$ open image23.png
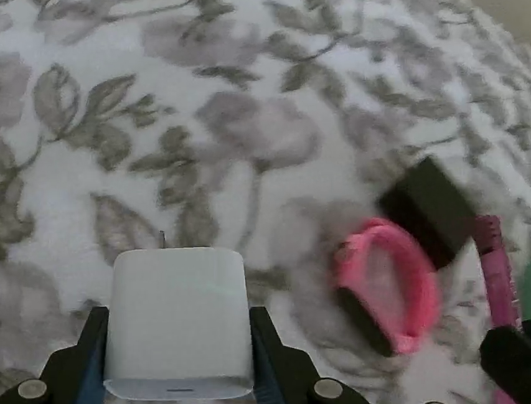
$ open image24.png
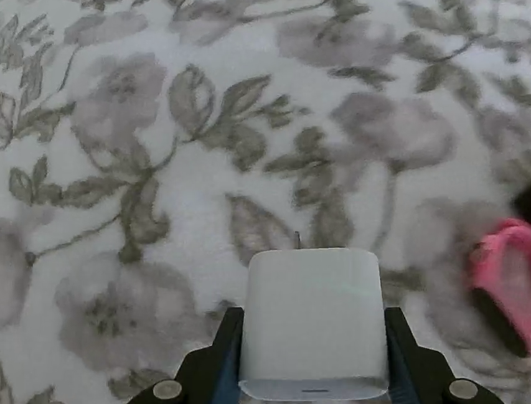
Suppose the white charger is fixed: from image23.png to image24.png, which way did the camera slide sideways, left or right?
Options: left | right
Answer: left
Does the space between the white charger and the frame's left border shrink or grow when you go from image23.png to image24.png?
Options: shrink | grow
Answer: grow
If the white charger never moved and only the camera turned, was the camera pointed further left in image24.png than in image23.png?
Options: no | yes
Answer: yes
